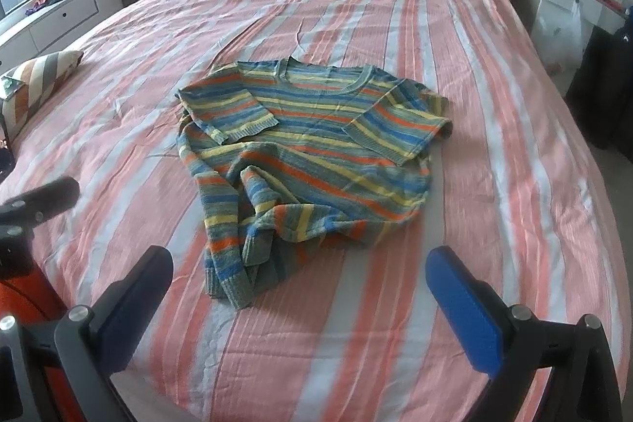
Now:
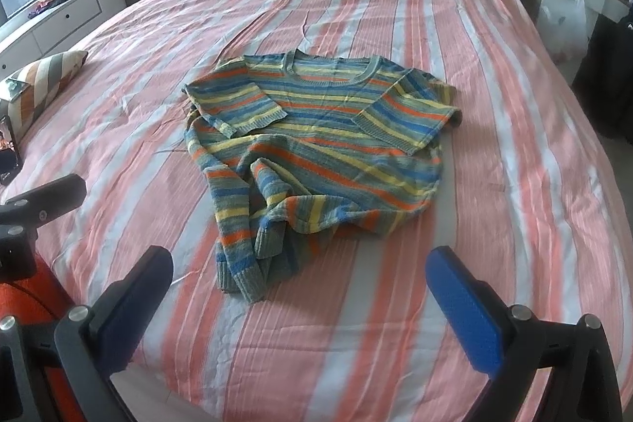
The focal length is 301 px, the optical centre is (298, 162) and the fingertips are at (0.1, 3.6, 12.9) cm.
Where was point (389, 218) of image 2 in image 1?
[377, 228]
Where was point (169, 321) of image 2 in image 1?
[158, 324]
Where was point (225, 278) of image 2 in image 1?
[213, 284]
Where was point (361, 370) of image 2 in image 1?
[346, 377]
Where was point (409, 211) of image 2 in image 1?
[396, 222]
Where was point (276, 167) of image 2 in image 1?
[266, 175]
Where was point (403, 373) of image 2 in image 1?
[388, 381]
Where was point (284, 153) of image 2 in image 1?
[274, 161]
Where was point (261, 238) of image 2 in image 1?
[248, 246]
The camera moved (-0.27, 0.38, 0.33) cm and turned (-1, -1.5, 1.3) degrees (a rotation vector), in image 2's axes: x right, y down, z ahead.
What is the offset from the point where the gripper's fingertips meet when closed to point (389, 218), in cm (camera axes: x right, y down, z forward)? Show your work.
Same point in image 1: (377, 228)
Lens distortion: small
Without the rotation = (377, 228) rotated by (1, 1.5, -1.3) degrees = (387, 221)
Disparity in y = 221 - 218 = 3 px, too small to triangulate
Depth ≈ 28.3 cm
Right of the camera ≈ 9.0 cm
Down from the camera ≈ 5.5 cm
From the fingertips = (right, down, depth) - fingertips = (9.0, 5.5, 28.3) - (0.1, 3.6, 12.9) = (8.9, 1.9, 15.4) cm
Between the fingers? no
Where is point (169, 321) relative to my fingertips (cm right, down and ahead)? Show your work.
Same point in image 1: (158, 324)
Lens distortion: too large to triangulate
Depth ≈ 26.9 cm
Right of the camera ≈ -13.8 cm
Down from the camera ≈ 17.1 cm
From the fingertips = (right, down, depth) - fingertips = (-13.8, 17.1, 26.9) - (0.1, 3.6, 12.9) = (-13.9, 13.5, 14.0) cm
Between the fingers? no
